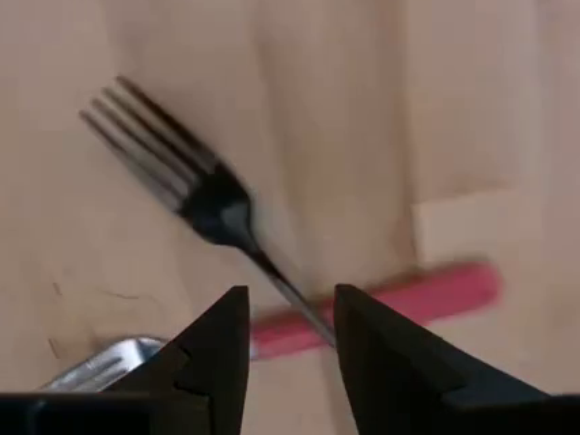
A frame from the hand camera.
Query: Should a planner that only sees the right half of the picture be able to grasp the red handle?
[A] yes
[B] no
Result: A
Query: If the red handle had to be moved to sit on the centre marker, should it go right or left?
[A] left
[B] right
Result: A
